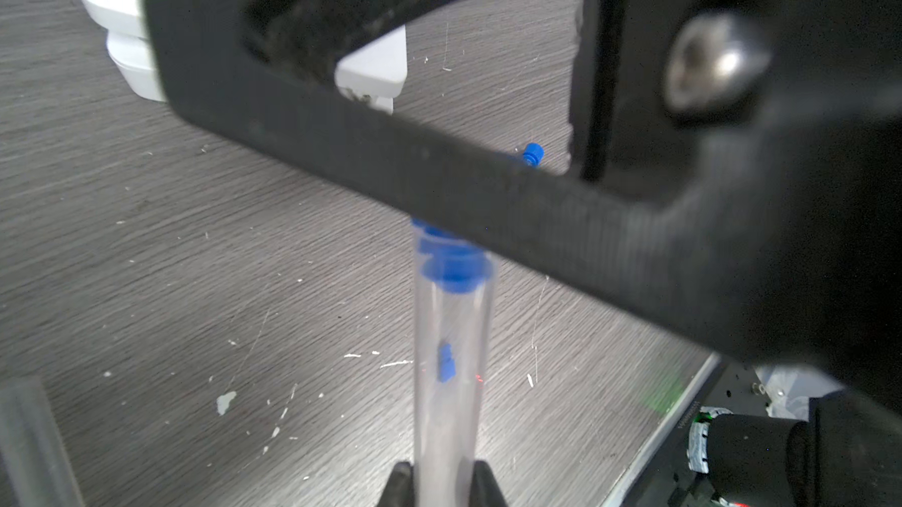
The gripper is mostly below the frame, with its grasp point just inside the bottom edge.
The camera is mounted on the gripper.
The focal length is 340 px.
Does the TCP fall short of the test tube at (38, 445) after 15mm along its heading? yes
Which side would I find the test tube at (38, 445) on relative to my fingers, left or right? It's left for the test tube at (38, 445).
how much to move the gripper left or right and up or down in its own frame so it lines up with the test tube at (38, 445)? The gripper should go 163mm left and 28mm down.
